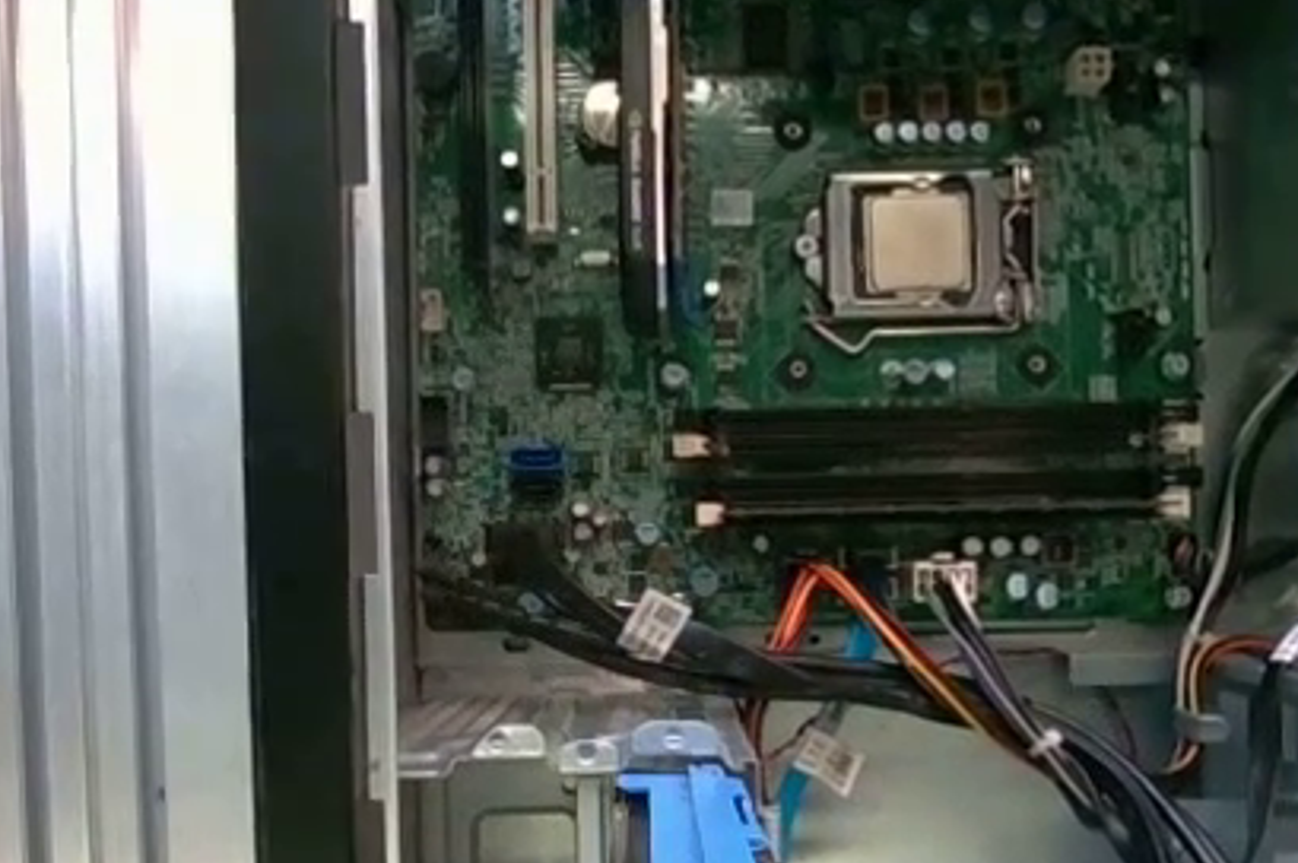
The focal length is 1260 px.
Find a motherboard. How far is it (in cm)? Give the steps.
Location: (801, 198)
Edges: (414, 231), (1191, 231)
Apparent size = 1191 - 414 = 777 px
Actual size ≈ 24.3 cm
Distance from the camera = focal length * actual size / apparent size = 1260 * 24.3 / 777 = 39.4 cm
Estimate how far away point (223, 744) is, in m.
0.415
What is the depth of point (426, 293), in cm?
38.9
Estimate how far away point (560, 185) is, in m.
0.388
